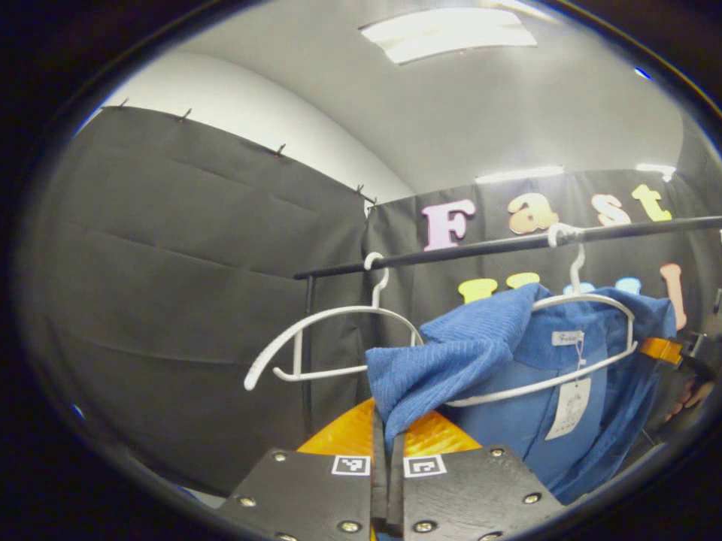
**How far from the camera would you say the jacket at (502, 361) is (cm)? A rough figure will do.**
12 cm

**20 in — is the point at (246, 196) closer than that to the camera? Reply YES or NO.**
NO

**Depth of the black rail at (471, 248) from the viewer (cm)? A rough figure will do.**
28 cm

